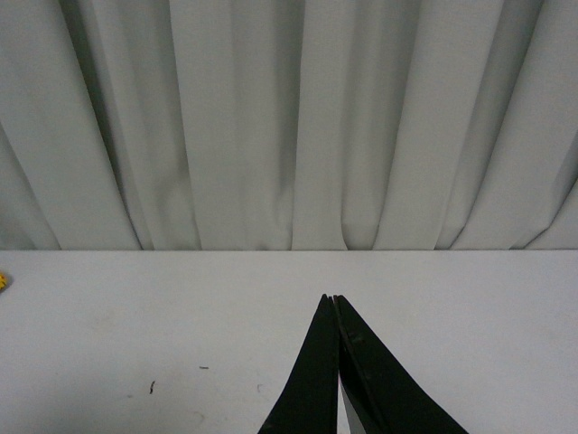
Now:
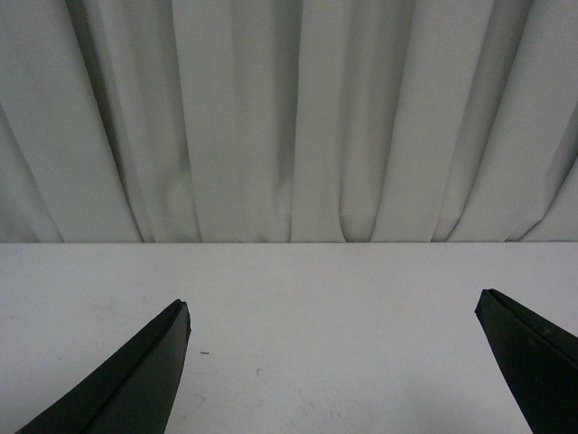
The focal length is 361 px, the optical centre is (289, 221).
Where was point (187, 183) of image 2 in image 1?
[186, 191]
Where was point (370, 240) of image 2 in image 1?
[373, 248]
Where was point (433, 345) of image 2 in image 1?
[437, 360]
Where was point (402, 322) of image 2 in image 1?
[405, 335]
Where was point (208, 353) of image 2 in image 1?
[207, 367]
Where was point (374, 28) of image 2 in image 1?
[378, 34]
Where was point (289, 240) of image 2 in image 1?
[290, 247]
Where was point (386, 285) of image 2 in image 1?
[388, 295]
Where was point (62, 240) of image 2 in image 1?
[60, 247]
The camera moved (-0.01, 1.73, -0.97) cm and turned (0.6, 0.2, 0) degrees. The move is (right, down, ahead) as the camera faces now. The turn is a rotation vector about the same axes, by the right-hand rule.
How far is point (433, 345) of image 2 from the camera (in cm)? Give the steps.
In image 1: (437, 360)
Lens distortion: small
Without the rotation = (437, 360) rotated by (-0.6, -0.2, 0) degrees = (436, 364)
Shift in y = 364 - 345 = 19 px
Pixels from centre = 364 - 221 = 143 px
Depth = (focal length × move down - pixels from centre × move ahead) / shift = (361 × 1.73 - 143 × (-0.97)) / 19 = (624.53 - (-138.71)) / 19 = 763.24 / 19 = 40.2 cm
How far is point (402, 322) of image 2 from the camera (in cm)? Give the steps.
In image 1: (405, 335)
Lens distortion: small
Without the rotation = (405, 335) rotated by (-0.6, -0.2, 0) degrees = (404, 339)
Shift in y = 339 - 322 = 17 px
Pixels from centre = 339 - 221 = 118 px
Depth = (focal length × move down - pixels from centre × move ahead) / shift = (361 × 1.73 - 118 × (-0.97)) / 17 = (624.53 - (-114.46)) / 17 = 738.99 / 17 = 43.5 cm
